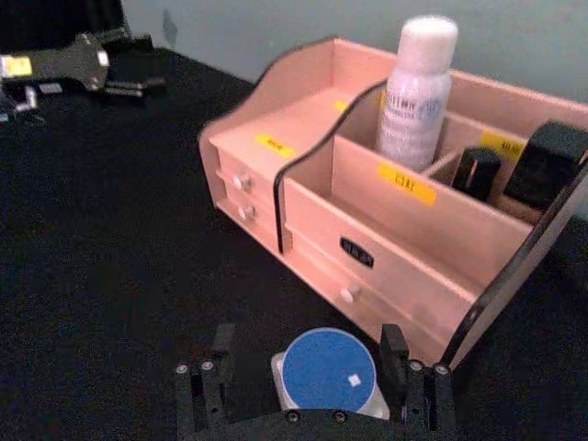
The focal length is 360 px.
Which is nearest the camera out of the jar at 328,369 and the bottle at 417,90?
jar
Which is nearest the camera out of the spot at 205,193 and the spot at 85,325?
spot at 85,325
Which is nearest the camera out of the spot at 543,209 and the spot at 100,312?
spot at 543,209
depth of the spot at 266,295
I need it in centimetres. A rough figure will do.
31
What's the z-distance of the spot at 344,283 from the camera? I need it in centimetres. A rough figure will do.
30
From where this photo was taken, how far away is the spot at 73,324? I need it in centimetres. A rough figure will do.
30
